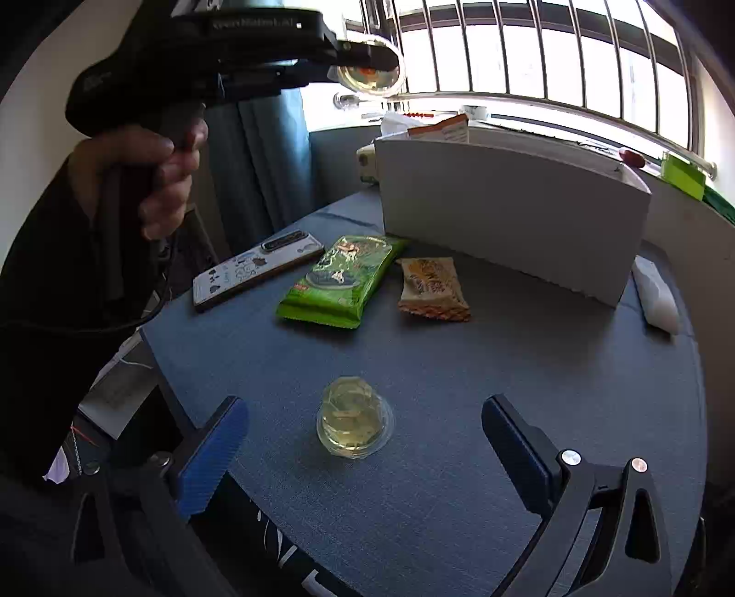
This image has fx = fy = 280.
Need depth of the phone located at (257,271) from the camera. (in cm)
It's about 29.5 cm away.

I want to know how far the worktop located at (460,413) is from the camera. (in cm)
The depth is 15.8 cm.

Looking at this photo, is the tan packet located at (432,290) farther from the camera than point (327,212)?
Nope.

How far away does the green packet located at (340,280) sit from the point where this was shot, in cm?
Estimated at 25.1 cm.

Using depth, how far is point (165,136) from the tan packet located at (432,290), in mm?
About 214 mm, straight-line.

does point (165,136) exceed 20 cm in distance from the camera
Nope.

